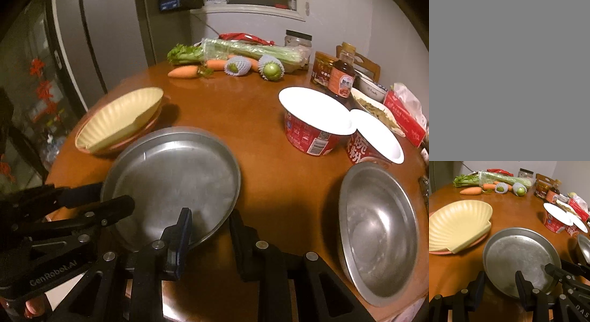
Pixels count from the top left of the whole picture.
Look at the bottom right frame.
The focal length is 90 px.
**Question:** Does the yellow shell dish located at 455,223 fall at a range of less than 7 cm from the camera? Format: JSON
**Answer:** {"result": false}

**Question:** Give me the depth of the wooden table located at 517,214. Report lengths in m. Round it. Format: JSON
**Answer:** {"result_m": 0.27}

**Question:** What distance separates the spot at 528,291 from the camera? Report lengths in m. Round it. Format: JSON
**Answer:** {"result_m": 0.08}

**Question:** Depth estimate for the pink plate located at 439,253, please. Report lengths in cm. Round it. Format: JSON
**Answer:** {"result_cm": 10}

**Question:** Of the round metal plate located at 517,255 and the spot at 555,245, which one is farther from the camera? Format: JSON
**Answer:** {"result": "spot at 555,245"}

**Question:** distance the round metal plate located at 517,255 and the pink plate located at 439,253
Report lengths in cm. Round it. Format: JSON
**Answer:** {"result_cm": 13}

